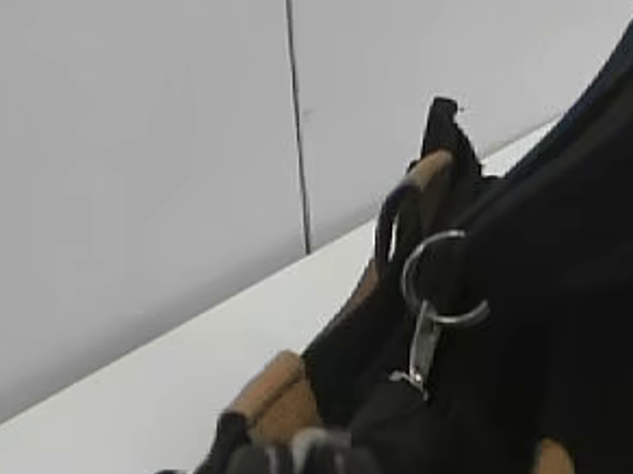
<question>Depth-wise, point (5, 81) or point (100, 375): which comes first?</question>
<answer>point (5, 81)</answer>
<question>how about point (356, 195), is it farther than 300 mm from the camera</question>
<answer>yes</answer>
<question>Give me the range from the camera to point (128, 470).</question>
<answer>485 mm</answer>
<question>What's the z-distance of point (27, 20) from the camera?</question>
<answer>458 mm</answer>
